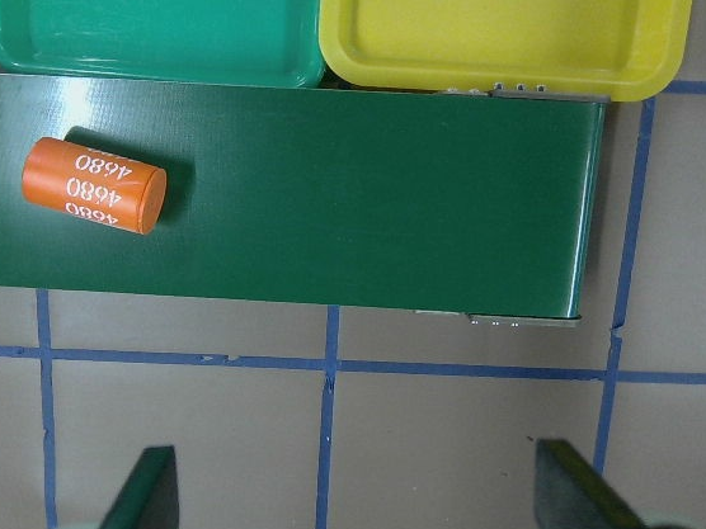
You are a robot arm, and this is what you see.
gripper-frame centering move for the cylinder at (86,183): left 157 mm, up 72 mm
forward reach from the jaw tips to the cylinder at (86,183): 233 mm
